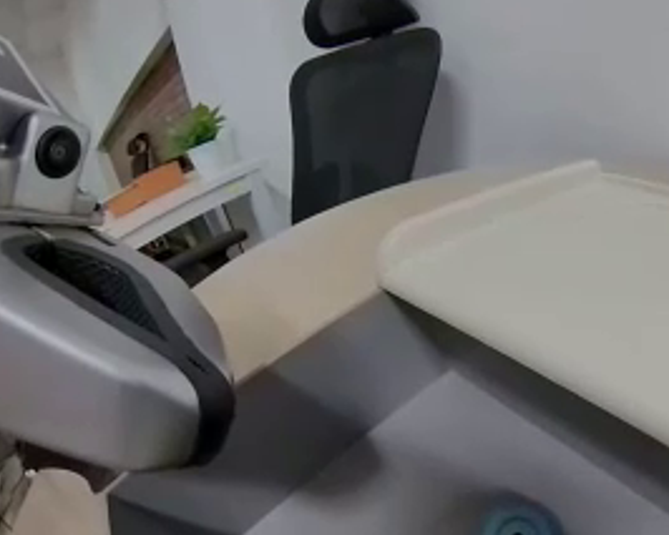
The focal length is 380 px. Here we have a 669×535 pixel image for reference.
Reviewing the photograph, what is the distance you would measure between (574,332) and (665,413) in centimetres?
3.6

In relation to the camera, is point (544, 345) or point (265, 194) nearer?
point (544, 345)

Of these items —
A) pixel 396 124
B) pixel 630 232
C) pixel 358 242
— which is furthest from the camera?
pixel 396 124

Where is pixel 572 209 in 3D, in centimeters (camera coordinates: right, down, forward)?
(10.3, -3.3, 15.5)

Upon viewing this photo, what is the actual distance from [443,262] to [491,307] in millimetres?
37

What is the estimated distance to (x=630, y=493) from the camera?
0.278 feet

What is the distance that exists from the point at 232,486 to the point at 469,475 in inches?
3.57

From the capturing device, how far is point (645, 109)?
0.499m

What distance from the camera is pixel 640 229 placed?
12.4 cm

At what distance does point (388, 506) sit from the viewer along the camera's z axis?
126 mm

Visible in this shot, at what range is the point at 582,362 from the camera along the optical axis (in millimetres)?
76

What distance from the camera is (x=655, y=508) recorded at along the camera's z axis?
2.97 inches

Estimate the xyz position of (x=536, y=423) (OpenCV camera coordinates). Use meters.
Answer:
(0.078, 0.061, 0.128)

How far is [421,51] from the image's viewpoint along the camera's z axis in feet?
2.503

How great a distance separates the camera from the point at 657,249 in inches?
4.26

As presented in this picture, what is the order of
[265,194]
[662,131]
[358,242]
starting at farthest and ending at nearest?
[265,194] → [662,131] → [358,242]

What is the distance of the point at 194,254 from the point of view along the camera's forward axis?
3.336ft

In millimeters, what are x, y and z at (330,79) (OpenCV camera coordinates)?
(-34, -461, 999)

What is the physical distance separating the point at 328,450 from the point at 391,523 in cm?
4.4

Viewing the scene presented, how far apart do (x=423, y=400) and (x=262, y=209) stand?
1149 mm

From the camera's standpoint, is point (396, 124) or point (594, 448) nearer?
point (594, 448)

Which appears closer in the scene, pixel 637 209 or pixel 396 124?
pixel 637 209

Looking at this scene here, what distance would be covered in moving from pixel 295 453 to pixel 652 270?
15.2 centimetres
